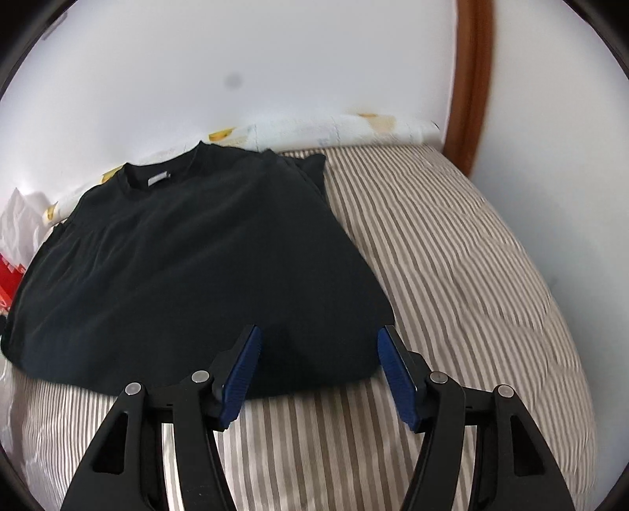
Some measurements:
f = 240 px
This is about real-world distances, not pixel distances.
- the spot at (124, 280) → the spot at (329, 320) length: 7.2 in.
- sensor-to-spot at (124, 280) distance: 6.5 in.
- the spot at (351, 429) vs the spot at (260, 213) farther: The spot at (260, 213).
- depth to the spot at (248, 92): 12.0 in.
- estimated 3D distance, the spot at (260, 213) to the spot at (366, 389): 6.2 in.
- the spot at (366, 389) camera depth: 5.1 in.
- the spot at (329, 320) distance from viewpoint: 5.4 in.
